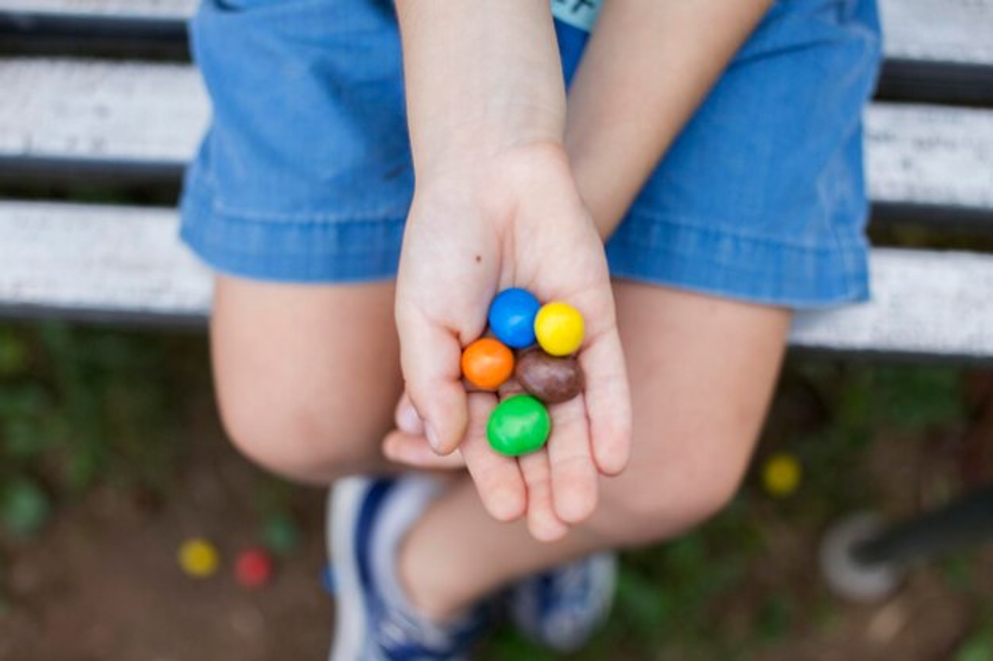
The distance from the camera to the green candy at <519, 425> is 17.8in.
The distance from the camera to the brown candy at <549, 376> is 18.2in.
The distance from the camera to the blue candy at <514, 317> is 18.3in.
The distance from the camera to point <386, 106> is 21.4in.
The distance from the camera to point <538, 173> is 18.6in.
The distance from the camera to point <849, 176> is 22.6in.
